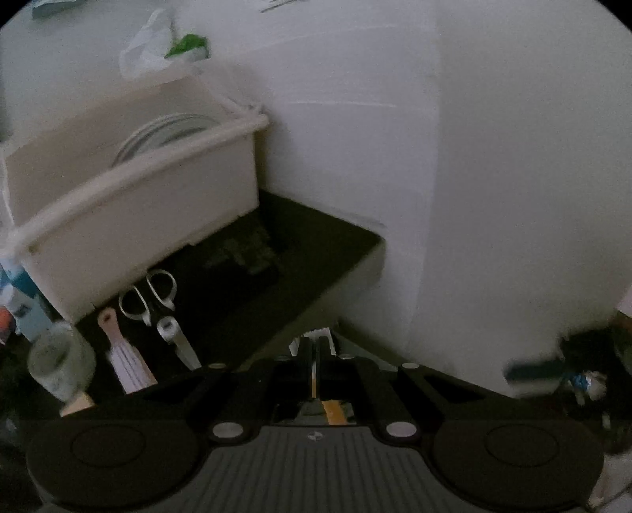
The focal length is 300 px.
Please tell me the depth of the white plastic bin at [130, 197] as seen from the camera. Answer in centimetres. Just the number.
29.6
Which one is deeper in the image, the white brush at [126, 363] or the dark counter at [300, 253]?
dark counter
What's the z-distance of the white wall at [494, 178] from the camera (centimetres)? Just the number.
24.6
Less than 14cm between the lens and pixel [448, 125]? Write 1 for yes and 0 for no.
0
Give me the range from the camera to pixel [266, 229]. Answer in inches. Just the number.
16.7
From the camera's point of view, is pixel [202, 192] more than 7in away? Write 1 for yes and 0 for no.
1
